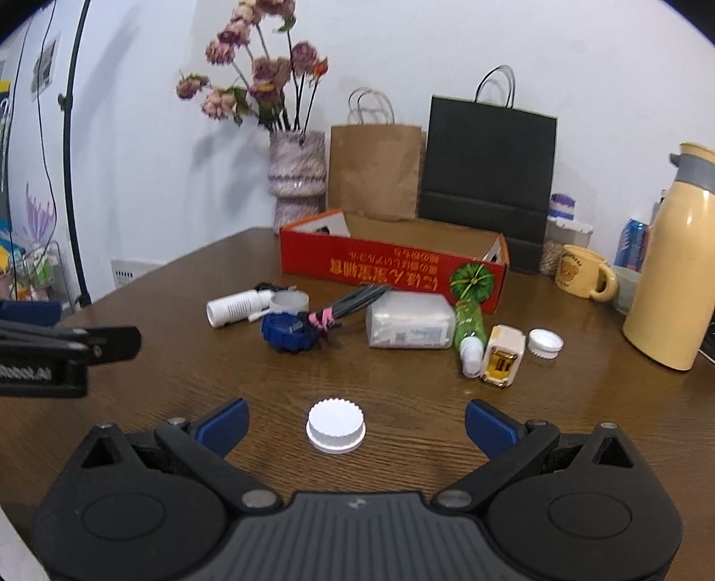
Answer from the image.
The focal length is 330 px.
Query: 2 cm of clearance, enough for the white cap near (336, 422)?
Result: No.
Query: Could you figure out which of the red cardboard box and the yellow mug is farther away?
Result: The yellow mug.
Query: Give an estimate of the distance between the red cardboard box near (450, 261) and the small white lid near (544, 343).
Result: 15.9 cm.
